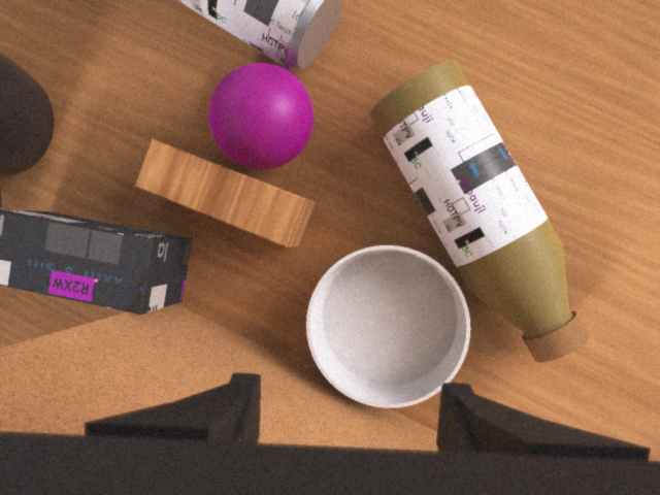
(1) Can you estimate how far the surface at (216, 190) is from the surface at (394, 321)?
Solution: 12.4 centimeters
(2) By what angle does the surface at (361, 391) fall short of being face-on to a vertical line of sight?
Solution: 86 degrees
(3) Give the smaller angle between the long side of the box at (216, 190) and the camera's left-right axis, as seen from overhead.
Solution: 21 degrees
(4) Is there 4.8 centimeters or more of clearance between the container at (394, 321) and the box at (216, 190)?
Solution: no
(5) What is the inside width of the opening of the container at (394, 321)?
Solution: 8.1 centimeters
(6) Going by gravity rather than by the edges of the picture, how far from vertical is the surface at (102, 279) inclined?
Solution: 90 degrees
